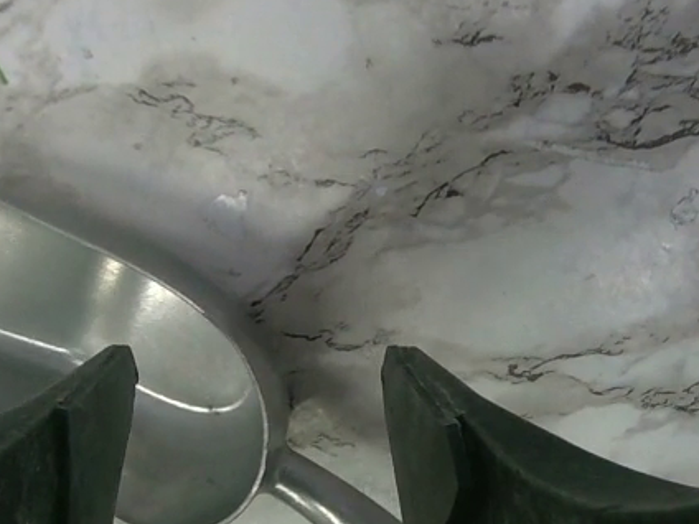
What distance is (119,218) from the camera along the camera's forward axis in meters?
0.21

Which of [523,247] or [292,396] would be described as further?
[292,396]

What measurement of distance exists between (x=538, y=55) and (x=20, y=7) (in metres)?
0.15

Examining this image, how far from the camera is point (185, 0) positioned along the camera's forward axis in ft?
0.60

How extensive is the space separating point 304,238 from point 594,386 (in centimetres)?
9.4

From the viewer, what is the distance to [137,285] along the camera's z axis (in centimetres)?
21.1

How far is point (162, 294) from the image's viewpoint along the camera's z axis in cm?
21.1

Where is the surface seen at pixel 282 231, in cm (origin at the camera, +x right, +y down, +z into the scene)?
(-2.1, -0.9, 19.7)

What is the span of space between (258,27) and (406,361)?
106 mm

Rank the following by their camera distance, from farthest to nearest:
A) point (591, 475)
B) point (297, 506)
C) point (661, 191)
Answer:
point (297, 506) → point (661, 191) → point (591, 475)

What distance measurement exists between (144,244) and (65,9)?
76 millimetres

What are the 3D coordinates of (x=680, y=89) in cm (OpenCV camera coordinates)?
(8.1, -4.2, 16.7)

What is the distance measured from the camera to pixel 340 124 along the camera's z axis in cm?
18.5

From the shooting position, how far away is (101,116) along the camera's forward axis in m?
0.20

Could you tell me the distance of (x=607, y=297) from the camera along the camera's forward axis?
184mm

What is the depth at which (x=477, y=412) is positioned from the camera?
10.2cm

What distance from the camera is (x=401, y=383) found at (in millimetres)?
129

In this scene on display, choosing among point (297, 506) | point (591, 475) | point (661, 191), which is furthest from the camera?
point (297, 506)

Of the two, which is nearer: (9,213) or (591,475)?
(591,475)

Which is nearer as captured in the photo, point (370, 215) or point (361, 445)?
point (370, 215)

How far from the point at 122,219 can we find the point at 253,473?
91 mm

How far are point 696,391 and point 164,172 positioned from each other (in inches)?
6.56

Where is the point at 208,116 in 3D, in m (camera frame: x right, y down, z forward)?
(-0.042, -0.043, 0.191)
